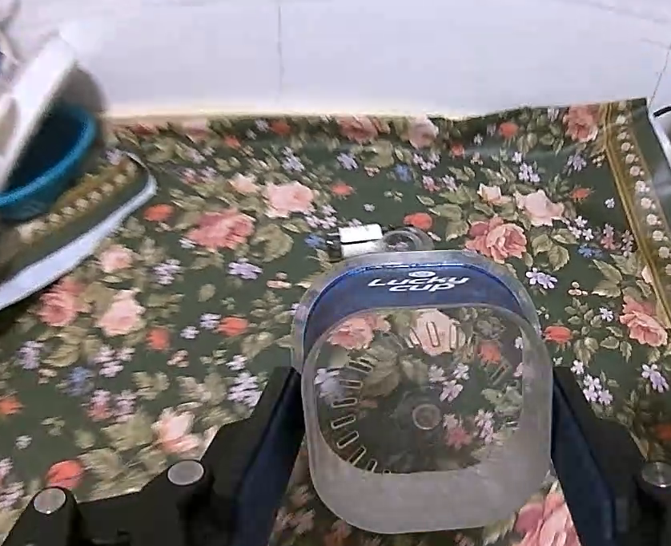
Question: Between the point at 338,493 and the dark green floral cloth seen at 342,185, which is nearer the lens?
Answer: Closer: the point at 338,493

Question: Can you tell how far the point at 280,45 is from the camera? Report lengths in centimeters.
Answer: About 45.0 cm from the camera.

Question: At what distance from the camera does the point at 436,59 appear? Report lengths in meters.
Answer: Looks like 0.452 m.

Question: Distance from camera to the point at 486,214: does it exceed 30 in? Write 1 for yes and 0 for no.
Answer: 0

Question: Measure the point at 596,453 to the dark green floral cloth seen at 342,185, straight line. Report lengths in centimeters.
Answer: Around 43.4 cm.

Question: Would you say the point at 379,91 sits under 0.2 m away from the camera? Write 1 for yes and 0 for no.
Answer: 0

